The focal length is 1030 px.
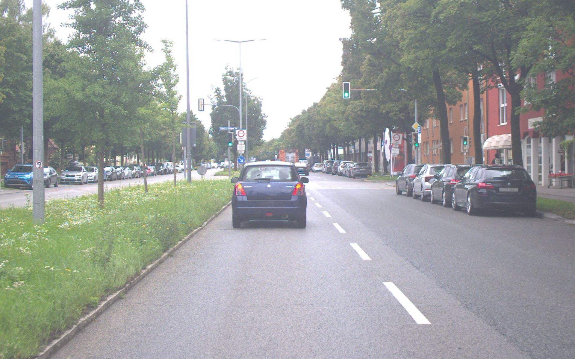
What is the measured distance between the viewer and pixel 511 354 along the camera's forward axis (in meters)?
8.29

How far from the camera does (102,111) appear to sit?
77.2 ft

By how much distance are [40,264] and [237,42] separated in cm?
6792

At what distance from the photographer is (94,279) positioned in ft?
34.1

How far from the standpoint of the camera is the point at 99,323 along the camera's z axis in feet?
30.1

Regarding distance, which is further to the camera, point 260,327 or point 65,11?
point 65,11

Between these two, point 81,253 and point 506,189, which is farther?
point 506,189

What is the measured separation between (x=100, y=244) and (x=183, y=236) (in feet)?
8.45

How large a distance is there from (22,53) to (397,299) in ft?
202

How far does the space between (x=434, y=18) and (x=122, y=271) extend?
1036 inches

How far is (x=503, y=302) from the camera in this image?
11.3 m

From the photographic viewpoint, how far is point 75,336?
8460 millimetres

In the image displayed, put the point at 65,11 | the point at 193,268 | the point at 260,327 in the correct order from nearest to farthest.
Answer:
the point at 260,327 → the point at 193,268 → the point at 65,11

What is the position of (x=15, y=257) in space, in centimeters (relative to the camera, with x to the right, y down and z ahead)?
(-298, 90, 1133)

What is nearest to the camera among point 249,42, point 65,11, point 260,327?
point 260,327

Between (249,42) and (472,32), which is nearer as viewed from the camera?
(472,32)

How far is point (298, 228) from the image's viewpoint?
23606mm

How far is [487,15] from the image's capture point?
108 ft

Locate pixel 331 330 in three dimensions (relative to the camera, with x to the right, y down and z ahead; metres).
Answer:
(0.42, 1.41, 9.37)

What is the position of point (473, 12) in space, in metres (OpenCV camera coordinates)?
(6.16, -5.32, 33.62)

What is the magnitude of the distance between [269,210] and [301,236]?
1230 mm

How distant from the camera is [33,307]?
8000 millimetres

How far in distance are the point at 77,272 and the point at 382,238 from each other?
10957 mm
